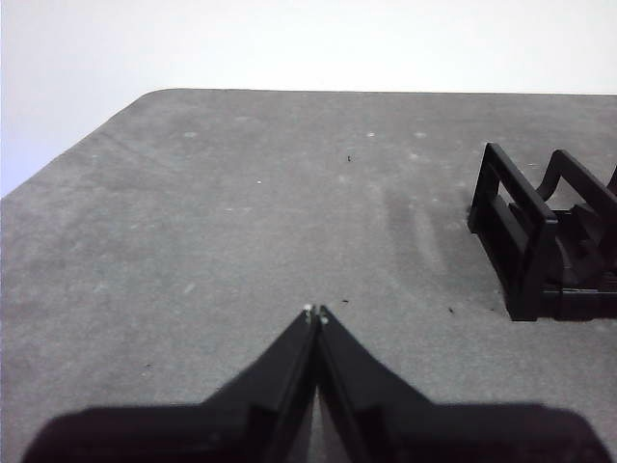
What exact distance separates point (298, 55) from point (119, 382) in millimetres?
611

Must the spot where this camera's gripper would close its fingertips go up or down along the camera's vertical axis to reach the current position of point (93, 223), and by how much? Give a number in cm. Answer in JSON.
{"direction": "up", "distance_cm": 3.5}

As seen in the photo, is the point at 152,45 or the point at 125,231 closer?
the point at 125,231

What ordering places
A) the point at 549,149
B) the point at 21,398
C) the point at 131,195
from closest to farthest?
the point at 21,398 → the point at 131,195 → the point at 549,149

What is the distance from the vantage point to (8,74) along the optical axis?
74.7cm

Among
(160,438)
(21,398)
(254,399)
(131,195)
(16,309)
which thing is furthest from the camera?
(131,195)

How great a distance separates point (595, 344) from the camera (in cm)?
27.8

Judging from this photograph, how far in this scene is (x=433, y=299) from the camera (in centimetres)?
31.3

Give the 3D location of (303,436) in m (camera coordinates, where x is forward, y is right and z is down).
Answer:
(0.106, -0.003, 0.049)

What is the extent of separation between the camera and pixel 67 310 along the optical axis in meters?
0.300

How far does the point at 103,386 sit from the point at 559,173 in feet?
1.143

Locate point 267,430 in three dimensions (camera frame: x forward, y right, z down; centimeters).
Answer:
(6.7, -0.7, 3.0)

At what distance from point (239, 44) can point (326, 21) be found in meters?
0.146

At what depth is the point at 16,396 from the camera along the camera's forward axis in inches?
9.58

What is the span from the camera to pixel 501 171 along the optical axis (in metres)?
0.324

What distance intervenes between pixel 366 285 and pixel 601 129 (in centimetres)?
47.9

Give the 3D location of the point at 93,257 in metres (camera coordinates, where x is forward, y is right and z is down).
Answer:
(0.349, -0.177, 0.020)

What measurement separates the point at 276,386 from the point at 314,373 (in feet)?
0.114

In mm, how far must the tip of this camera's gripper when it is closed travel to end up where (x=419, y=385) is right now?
147

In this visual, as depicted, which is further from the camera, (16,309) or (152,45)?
(152,45)

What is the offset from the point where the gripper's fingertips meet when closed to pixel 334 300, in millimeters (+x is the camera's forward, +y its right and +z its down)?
(178, 13, 22)

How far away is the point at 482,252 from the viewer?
36.1cm

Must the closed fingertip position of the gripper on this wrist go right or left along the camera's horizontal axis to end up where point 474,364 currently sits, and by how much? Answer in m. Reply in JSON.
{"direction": "right", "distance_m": 0.096}

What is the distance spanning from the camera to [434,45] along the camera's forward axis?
70.9cm

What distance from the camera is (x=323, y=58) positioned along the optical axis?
726 mm

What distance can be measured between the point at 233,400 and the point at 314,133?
53.0 cm

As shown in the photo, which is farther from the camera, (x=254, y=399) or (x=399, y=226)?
(x=399, y=226)
